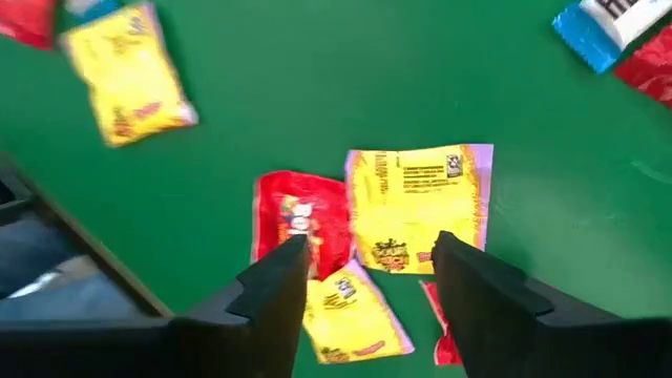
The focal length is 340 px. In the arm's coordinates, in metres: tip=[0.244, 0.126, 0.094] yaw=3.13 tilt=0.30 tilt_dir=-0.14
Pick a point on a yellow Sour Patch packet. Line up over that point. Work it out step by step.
Yellow Sour Patch packet: at (418, 189)
Where the gripper would land: (410, 170)
Offset right in the image ≈ 0.005 m
Offset up in the image ≈ -0.011 m
Image right, in the arm's axes = (cos(yaw), sin(yaw)) = (cos(3.13), sin(3.13)) = (-1.000, 0.012)
Image up, in the arm's axes = (-sin(yaw), cos(yaw)) = (-0.012, -1.000)
Move = offset right × image right + offset up × image up = 0.005 × (-1.000, 0.012) + (-0.011) × (-0.012, -1.000) = (-0.005, 0.011) m
Goal = tip + move = (0.244, 0.126) + (-0.005, 0.011) = (0.239, 0.137) m
Length of the move = √((-0.005)² + 0.011²) = 0.012 m
Lined up before moving (within 0.02 m)? 0.012 < 0.02, so yes
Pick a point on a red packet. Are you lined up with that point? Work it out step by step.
Red packet: at (446, 355)
Where the gripper would land: (410, 170)
Offset right in the image ≈ 0.032 m
Offset up in the image ≈ -0.127 m
Image right, in the arm's axes = (cos(yaw), sin(yaw)) = (cos(3.13), sin(3.13)) = (-1.000, 0.012)
Image up, in the arm's axes = (-sin(yaw), cos(yaw)) = (-0.012, -1.000)
Move = offset right × image right + offset up × image up = 0.032 × (-1.000, 0.012) + (-0.127) × (-0.012, -1.000) = (-0.030, 0.127) m
Goal = tip + move = (0.244, 0.126) + (-0.030, 0.127) = (0.214, 0.253) m
Length of the move = √((-0.030)² + 0.127²) = 0.130 m
Lined up (within 0.02 m)? 0.130 ≥ 0.02, so no
